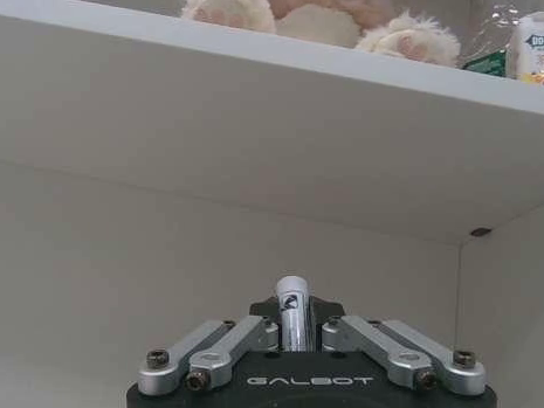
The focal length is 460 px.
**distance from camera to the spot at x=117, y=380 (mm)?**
397 millimetres

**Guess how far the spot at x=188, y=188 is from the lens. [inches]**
17.0 inches

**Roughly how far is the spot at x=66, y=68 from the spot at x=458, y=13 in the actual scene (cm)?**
46.3 centimetres

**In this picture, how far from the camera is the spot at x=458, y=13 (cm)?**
54.3 centimetres

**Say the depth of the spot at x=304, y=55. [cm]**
23.1 centimetres

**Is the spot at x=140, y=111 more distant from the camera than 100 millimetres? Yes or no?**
yes

